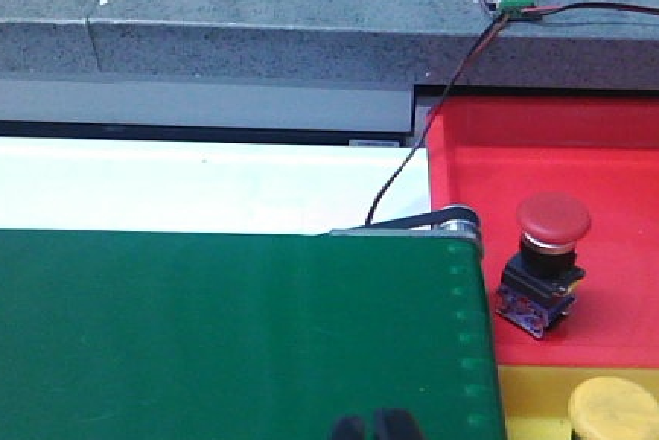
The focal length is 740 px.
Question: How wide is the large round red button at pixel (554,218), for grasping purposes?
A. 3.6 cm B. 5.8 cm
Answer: A

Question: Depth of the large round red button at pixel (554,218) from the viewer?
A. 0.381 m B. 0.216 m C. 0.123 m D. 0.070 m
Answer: A

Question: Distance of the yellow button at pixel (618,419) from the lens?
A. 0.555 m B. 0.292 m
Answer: B

